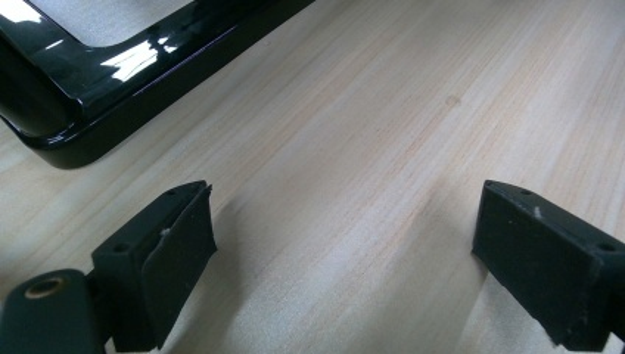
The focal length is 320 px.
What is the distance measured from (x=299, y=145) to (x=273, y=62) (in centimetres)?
4.5

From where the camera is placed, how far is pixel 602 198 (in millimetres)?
109

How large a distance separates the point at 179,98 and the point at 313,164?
6.2 centimetres

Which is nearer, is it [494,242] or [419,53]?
[494,242]

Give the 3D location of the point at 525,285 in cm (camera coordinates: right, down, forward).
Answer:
(4.7, 2.4, 7.0)

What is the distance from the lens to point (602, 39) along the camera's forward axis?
0.483ft

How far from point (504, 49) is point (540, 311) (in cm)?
12.2

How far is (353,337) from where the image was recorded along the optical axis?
0.089 meters

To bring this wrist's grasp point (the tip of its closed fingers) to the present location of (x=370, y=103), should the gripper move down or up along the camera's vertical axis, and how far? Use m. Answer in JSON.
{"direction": "up", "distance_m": 0.036}

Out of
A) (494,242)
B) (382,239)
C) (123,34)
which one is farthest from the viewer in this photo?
(123,34)

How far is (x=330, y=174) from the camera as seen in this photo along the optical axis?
0.113 meters

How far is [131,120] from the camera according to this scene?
117 millimetres

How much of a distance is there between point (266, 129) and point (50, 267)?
8.2 centimetres

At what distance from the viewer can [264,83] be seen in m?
0.133

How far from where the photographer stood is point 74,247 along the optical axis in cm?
10.0

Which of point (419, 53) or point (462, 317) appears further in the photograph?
point (419, 53)

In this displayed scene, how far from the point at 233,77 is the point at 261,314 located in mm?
94

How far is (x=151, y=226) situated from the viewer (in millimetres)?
66

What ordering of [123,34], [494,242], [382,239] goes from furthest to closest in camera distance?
[123,34] > [382,239] > [494,242]

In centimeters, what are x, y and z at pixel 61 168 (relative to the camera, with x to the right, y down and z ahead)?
(-8.9, -0.3, 11.3)

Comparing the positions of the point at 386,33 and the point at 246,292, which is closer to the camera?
the point at 246,292

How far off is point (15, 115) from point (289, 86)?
0.297 feet

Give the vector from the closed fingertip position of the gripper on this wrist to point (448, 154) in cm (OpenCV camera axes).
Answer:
(4.0, -1.5, 0.4)

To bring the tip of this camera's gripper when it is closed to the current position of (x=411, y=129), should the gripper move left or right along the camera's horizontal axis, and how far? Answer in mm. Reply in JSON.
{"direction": "right", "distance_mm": 28}

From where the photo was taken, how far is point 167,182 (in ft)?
0.365

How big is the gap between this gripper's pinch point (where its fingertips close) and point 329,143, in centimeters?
2.0

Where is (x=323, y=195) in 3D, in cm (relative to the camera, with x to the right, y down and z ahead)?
(0.4, 0.7, 10.9)
